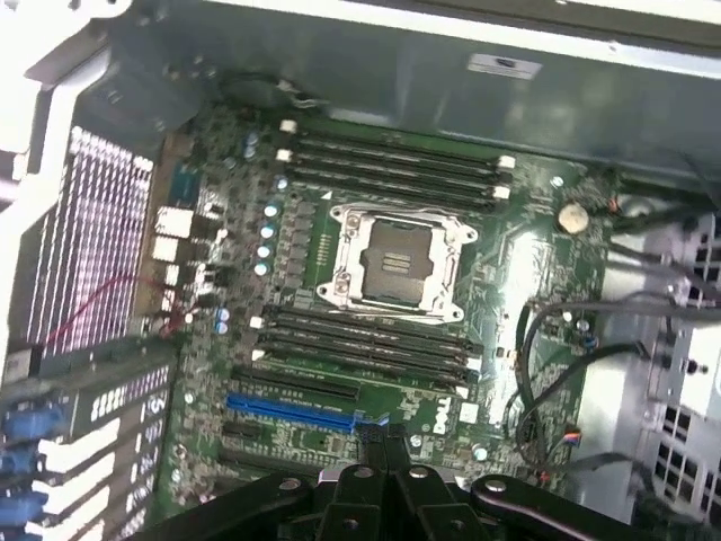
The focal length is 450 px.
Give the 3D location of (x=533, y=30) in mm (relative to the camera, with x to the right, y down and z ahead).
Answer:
(64, -90, 161)

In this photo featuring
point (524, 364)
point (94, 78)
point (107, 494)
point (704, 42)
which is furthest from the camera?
point (524, 364)

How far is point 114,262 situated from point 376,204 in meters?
0.17

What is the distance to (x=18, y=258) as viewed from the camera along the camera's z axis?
0.17 meters

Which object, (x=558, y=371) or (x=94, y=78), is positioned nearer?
(x=94, y=78)

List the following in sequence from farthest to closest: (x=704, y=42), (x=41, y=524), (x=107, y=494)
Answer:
(x=107, y=494)
(x=41, y=524)
(x=704, y=42)

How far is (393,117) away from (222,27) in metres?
0.13

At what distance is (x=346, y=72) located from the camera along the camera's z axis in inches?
9.08

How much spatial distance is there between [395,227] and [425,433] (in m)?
0.15

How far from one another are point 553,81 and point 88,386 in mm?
263

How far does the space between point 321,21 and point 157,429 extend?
0.912ft

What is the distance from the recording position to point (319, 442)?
1.032ft

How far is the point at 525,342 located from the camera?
0.980 feet

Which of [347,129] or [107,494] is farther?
[347,129]

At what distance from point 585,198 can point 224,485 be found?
324 mm

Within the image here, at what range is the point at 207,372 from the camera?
0.32 m

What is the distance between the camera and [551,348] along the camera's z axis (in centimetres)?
30.5

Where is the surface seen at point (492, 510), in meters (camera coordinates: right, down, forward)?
(0.029, 0.050, 0.094)

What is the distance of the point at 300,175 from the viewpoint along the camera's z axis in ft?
1.02

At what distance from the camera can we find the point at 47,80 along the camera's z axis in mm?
179

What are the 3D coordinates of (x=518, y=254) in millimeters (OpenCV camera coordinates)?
(110, -15, 306)

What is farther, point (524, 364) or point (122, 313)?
point (524, 364)

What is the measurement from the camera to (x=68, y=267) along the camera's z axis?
0.709ft
